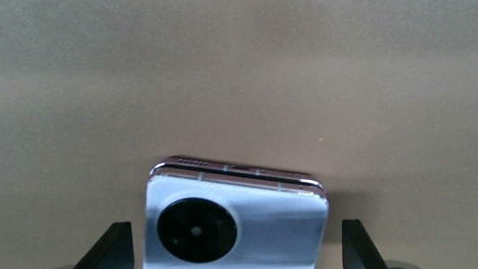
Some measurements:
[request] Say how far the tool tip is from the lavender folded flip phone located at (237, 230). (Unit: cm) Tell me briefly.
[reply] Something like 2.2 cm.
